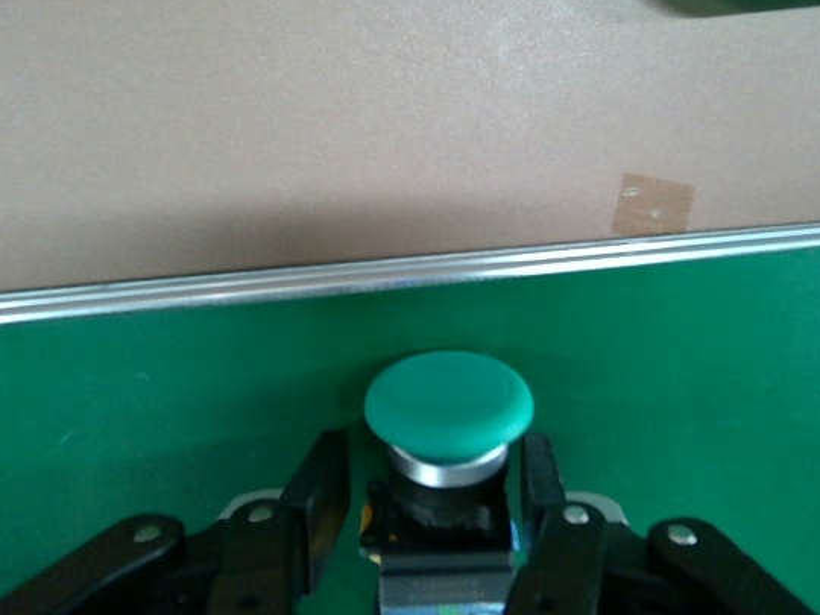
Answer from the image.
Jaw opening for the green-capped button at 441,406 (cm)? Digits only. 3.9
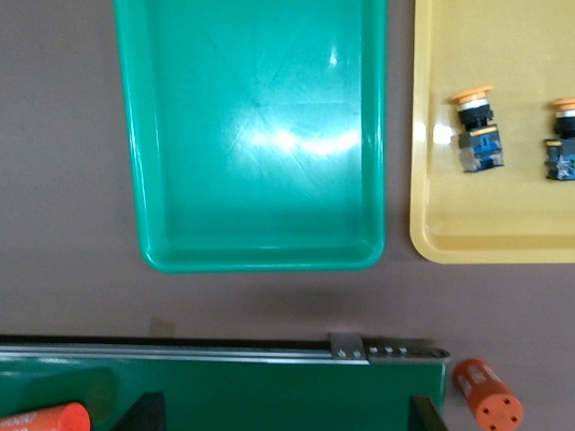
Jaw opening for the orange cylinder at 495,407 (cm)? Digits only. 4.3
